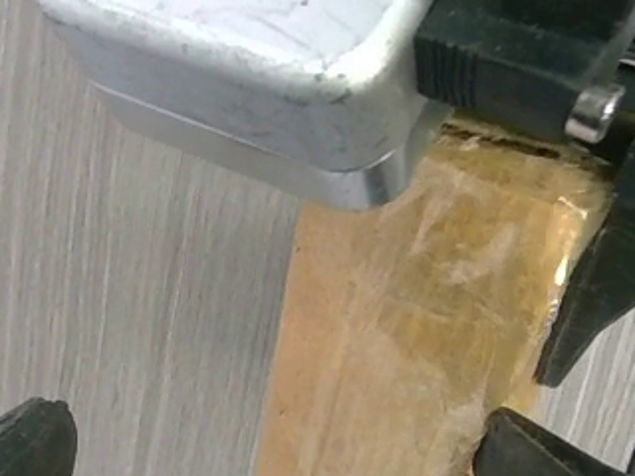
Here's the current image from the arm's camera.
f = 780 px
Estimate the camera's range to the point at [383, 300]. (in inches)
I'd estimate 5.9 in.
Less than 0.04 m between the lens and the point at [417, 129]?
Nope
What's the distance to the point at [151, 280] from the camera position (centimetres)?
I'd say 37.7 cm.
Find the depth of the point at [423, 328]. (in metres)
Roughly 0.147 m.
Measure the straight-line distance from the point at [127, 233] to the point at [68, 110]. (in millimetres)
roughly 64 mm
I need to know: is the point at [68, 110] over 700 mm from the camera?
Nope
